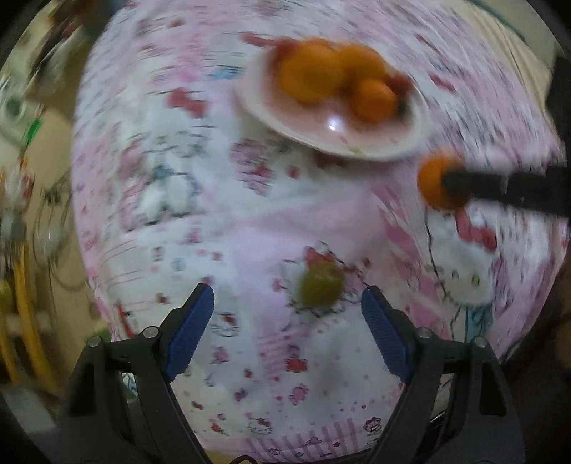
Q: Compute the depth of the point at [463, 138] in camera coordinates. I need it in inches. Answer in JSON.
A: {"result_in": 6.9}
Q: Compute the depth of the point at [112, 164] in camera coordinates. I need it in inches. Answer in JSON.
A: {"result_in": 6.2}
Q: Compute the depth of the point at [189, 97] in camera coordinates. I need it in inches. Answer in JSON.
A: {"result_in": 6.6}
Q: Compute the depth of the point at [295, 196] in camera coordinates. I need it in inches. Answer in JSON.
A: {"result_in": 6.5}
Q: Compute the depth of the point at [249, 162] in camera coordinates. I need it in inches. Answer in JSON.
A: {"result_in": 6.7}
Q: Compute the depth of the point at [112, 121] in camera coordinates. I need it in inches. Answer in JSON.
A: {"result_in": 6.9}
